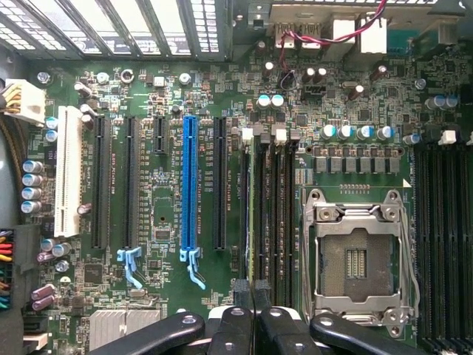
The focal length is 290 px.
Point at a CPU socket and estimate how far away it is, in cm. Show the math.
Position in the image: (356, 259)
Endpoints: (303, 262), (412, 262)
Span in the image = 412 - 303 = 109 px
Physical span ≈ 7.8 cm
Distance = focal length * physical span / span in the image = 290 * 7.8 / 109 = 20.8 cm
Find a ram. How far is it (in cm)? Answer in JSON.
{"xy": [253, 222], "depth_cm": 20.4}
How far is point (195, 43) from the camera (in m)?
0.187
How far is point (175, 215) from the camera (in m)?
0.206
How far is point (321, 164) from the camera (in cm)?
20.6
